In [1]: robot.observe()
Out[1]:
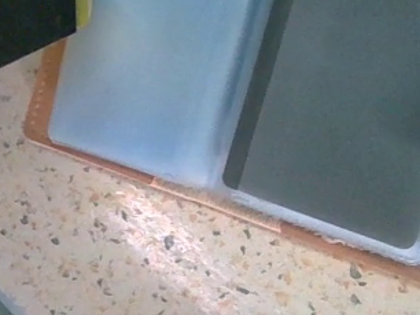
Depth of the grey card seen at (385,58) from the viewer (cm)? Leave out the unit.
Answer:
15.1
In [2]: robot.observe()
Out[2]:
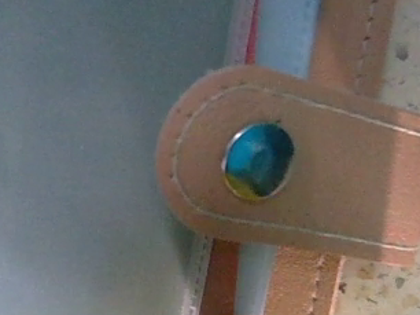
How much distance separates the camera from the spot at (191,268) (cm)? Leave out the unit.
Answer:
10.0
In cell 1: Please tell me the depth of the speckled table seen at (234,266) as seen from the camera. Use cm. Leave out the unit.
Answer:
17.3
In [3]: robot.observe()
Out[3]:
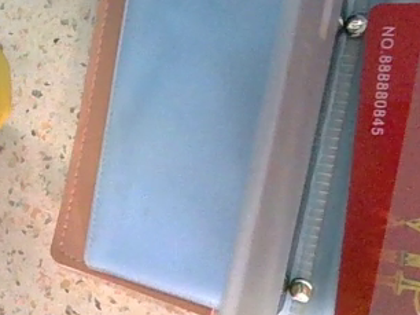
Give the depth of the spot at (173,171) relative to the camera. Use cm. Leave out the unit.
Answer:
16.1
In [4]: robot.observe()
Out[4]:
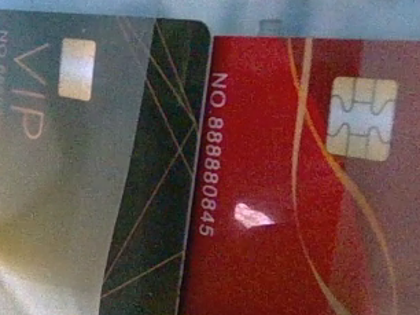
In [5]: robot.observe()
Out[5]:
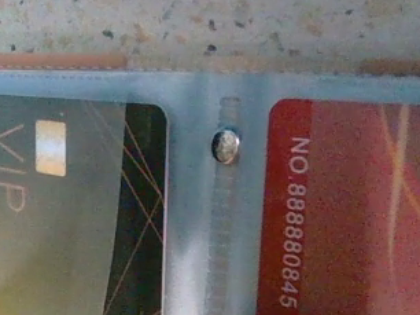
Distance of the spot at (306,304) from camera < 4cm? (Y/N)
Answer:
N
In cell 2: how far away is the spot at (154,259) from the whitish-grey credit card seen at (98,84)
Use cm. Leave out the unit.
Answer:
3.4
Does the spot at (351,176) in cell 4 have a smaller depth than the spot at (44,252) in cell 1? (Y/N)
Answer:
Y
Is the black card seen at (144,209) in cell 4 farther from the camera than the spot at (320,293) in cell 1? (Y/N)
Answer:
N
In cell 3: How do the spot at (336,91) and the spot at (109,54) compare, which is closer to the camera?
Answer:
spot at (336,91)
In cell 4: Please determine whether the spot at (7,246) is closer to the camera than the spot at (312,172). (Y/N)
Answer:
N
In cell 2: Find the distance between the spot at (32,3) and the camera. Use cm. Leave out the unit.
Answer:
9.9
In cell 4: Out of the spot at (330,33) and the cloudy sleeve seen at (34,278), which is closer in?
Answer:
spot at (330,33)
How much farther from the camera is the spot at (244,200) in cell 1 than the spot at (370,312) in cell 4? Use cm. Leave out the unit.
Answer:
8.0
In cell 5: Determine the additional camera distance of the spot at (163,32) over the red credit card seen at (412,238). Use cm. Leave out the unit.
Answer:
2.4
